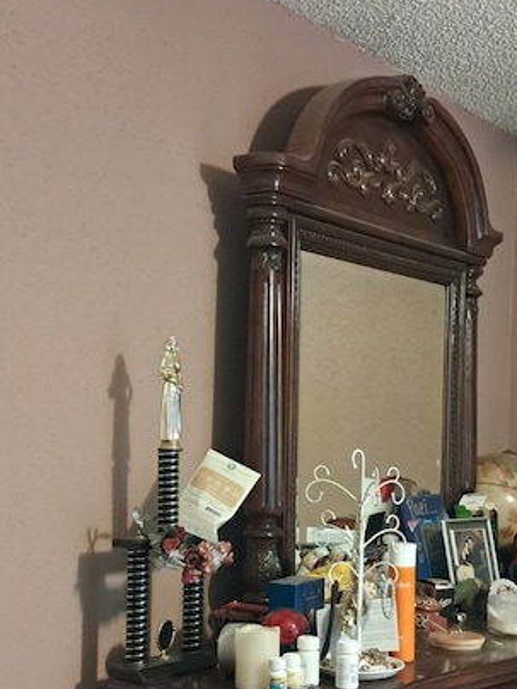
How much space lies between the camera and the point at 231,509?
74.9 inches

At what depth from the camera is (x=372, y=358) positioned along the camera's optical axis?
99.5 inches

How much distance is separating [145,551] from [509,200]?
198cm

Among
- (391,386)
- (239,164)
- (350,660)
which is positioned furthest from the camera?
(391,386)

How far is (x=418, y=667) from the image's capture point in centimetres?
190

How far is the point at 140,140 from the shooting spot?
208 cm

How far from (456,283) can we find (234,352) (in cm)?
79

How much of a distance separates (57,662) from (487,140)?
2.09 meters

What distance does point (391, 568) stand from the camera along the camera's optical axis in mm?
2017

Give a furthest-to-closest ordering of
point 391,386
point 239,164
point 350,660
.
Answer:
point 391,386
point 239,164
point 350,660

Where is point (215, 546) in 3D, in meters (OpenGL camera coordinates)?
(-0.07, -0.35, -1.88)

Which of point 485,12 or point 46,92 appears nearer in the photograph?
point 46,92

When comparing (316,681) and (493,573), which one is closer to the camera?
(316,681)

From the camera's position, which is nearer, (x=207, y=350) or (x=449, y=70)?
(x=207, y=350)

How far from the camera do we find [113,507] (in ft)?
6.51

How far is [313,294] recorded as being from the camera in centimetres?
233

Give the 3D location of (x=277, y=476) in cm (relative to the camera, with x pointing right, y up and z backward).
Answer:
(4, -26, -215)

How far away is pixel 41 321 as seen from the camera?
6.15 feet

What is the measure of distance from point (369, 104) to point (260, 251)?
0.47 meters

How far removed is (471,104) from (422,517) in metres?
1.26

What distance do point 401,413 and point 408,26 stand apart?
889 millimetres

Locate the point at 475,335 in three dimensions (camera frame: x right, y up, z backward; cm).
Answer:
(58, 2, -288)

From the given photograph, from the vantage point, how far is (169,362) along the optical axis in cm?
196
